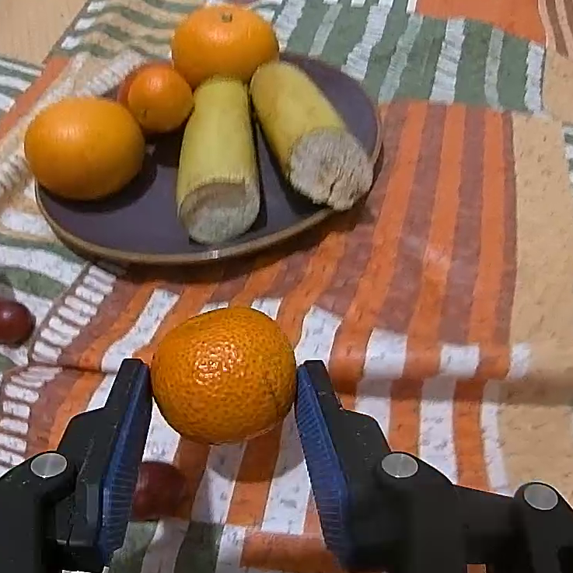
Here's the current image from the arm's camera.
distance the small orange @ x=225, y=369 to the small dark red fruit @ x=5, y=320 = 13.2 cm
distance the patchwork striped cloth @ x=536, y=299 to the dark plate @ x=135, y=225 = 18.5 cm
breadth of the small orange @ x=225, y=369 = 3.4 cm
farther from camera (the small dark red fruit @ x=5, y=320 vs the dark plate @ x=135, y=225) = the dark plate
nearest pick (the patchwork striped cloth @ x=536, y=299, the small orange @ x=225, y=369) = the small orange
